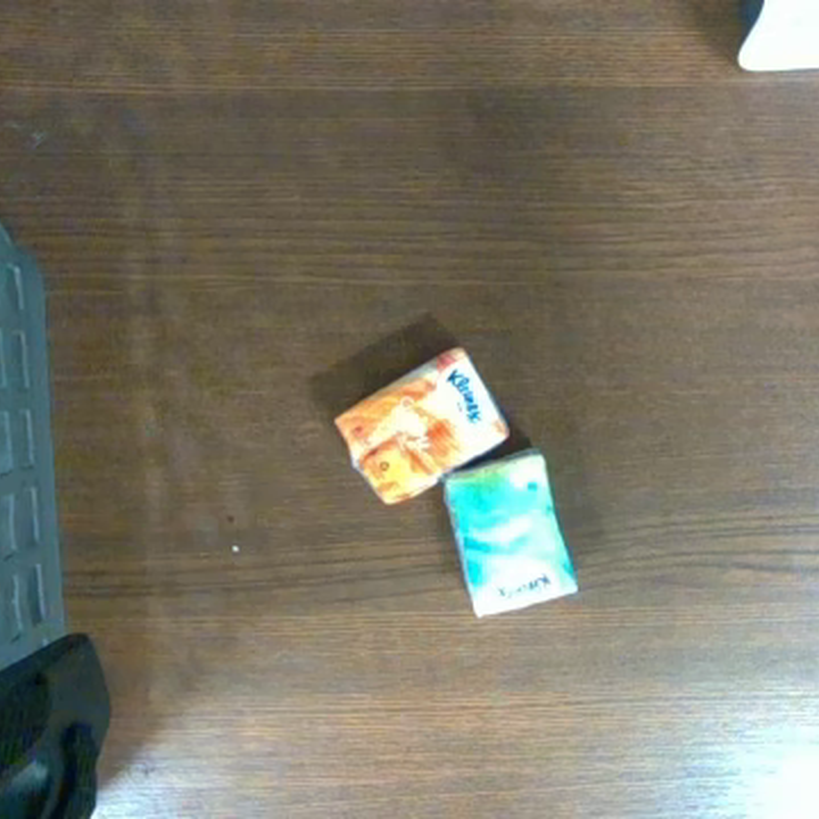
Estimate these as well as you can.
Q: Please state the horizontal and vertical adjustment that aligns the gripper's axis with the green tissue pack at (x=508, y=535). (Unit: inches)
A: 0.7 inches right, then 5.8 inches down.
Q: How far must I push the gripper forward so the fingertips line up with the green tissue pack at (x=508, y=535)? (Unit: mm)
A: 235 millimeters.
